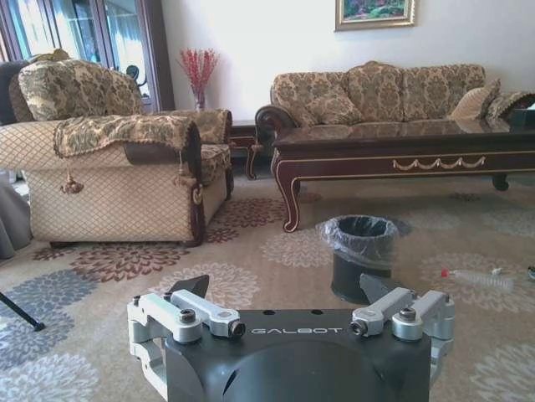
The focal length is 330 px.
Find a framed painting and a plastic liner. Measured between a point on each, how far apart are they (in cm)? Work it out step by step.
Framed painting: pixel (355, 14), depth ~ 332.2 cm
Plastic liner: pixel (363, 238), depth ~ 111.4 cm
Gap across the image ~ 211.9 cm
Depth gap = 332.2 - 111.4 = 220.8 cm
Straight-line distance = sqrt(gap across the image**2 + depth gap**2) = sqrt(211.9**2 + 220.8**2) = 306.0 cm
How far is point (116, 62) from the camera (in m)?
3.321
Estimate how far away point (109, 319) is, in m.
1.179
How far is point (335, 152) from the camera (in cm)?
170.5
